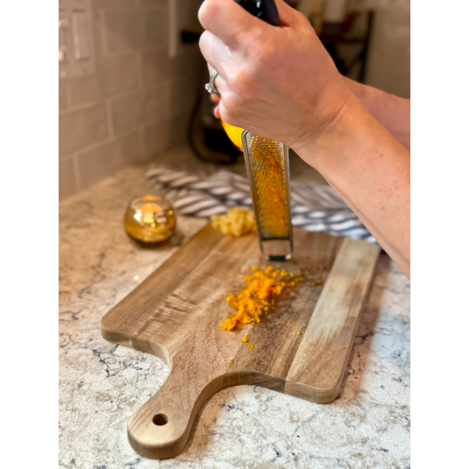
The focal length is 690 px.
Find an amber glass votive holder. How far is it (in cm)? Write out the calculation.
Pixel: (150, 219)
Endpoints: (125, 215), (175, 223)
Size in pixels = sqrt((175 - 125)^2 + (223 - 215)^2) = 51 px
Actual size: about 7.1 cm
Distance from the camera = focal length * actual size / size in pixels = 690 * 7.1 / 51 = 96.1 cm
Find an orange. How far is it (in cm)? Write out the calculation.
Pixel: (233, 133)
Endpoints: (222, 119), (242, 149)
Size in pixels = sqrt((242 - 222)^2 + (149 - 119)^2) = 36 px
Actual size: about 4.1 cm
Distance from the camera = focal length * actual size / size in pixels = 690 * 4.1 / 36 = 78.6 cm
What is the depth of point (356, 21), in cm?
153.0
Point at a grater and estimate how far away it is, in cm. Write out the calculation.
Pixel: (269, 194)
Endpoints: (261, 137), (280, 259)
Size in pixels = sqrt((280 - 261)^2 + (259 - 137)^2) = 123 px
Actual size: about 15.7 cm
Distance from the camera = focal length * actual size / size in pixels = 690 * 15.7 / 123 = 88.1 cm
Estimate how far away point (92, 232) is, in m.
1.039
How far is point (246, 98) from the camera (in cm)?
64.2
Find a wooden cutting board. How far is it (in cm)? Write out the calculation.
Pixel: (212, 349)
Endpoints: (129, 421), (373, 270)
Size in pixels = sqrt((373 - 129)^2 + (421 - 270)^2) = 287 px
Actual size: about 33.2 cm
Distance from the camera = focal length * actual size / size in pixels = 690 * 33.2 / 287 = 79.8 cm
